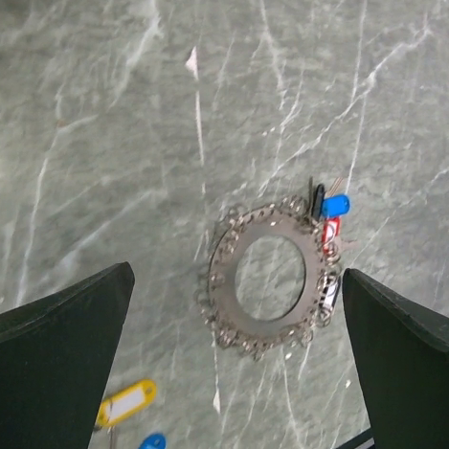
Does the loose yellow-tagged key at pixel x=125, y=403 lie on the left-hand or right-hand side of the gripper?
Answer:
left
please estimate depth for the loose yellow-tagged key at pixel x=125, y=403
Roughly is fine.
Answer:
roughly 29 centimeters
